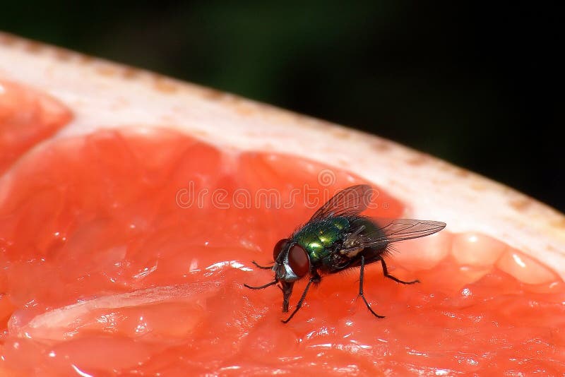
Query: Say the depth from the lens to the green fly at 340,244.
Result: From the viewpoint of this photo, the green fly at 340,244 is 69 mm away.
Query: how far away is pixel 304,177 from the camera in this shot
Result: The distance between the camera and pixel 304,177 comes out to 73 mm.
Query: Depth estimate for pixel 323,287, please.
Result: The estimated depth of pixel 323,287 from the camera is 68 mm.
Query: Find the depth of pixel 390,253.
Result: The range from the camera to pixel 390,253 is 70 mm.
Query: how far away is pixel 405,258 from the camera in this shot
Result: Pixel 405,258 is at a depth of 70 mm.
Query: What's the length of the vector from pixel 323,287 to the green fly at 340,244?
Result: Pixel 323,287 and the green fly at 340,244 are 3 mm apart.
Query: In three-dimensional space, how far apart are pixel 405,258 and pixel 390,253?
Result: distance from pixel 405,258 to pixel 390,253 is roughly 1 mm
